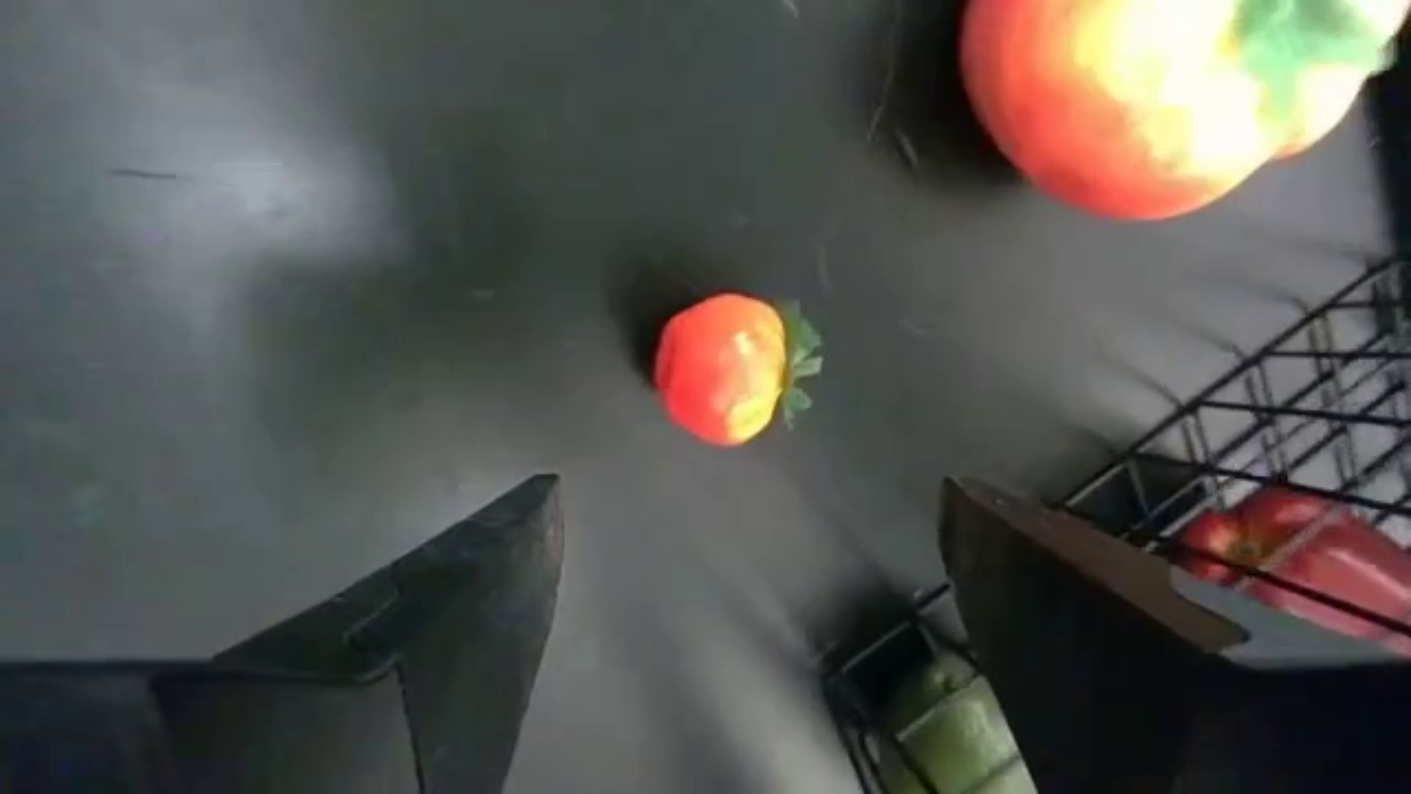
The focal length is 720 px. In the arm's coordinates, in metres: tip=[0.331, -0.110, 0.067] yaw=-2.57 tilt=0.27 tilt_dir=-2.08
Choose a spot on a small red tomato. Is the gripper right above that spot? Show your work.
Small red tomato: pixel (737, 345)
Where the gripper would land: (695, 426)
Error right in the picture ≈ 0.008 m
Error up in the picture ≈ 0.018 m
Picture right, in the arm's axes = (cos(yaw), sin(yaw)) = (cos(-2.57), sin(-2.57)) = (-0.841, -0.541)
Picture up, in the arm's axes = (-sin(yaw), cos(yaw)) = (0.541, -0.841)
Move = error right × picture right + error up × picture up = 0.008 × (-0.841, -0.541) + 0.018 × (0.541, -0.841) = (0.003, -0.019) m
Goal = tip + move = (0.331, -0.110) + (0.003, -0.019) = (0.334, -0.129) m
Distance to move = √(0.003² + (-0.019)²) = 0.019 m
Lined up (within 0.02 m)? 0.019 < 0.02, so yes
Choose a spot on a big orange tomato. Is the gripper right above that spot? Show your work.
Big orange tomato: pixel (1143, 98)
Where the gripper would land: (695, 426)
Error right in the picture ≈ 0.082 m
Error up in the picture ≈ 0.067 m
Picture right, in the arm's axes = (cos(yaw), sin(yaw)) = (cos(-2.57), sin(-2.57)) = (-0.841, -0.541)
Picture up, in the arm's axes = (-sin(yaw), cos(yaw)) = (0.541, -0.841)
Move = error right × picture right + error up × picture up = 0.082 × (-0.841, -0.541) + 0.067 × (0.541, -0.841) = (-0.033, -0.101) m
Goal = tip + move = (0.331, -0.110) + (-0.033, -0.101) = (0.298, -0.211) m
Distance to move = √((-0.033)² + (-0.101)²) = 0.106 m
Lined up (within 0.02 m)? 0.106 ≥ 0.02, so no
